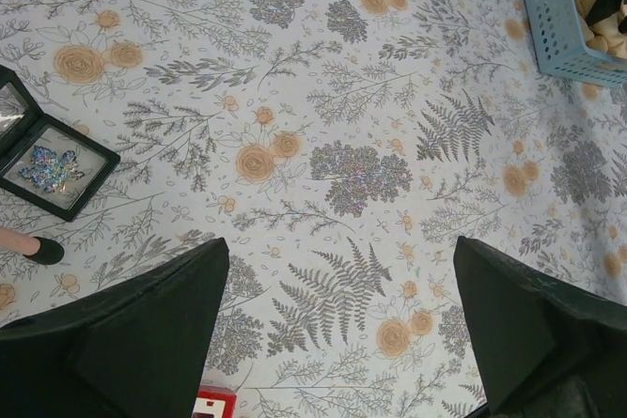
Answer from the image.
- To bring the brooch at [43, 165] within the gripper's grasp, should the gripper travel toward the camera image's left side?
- yes
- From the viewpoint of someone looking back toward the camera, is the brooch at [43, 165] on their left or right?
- right
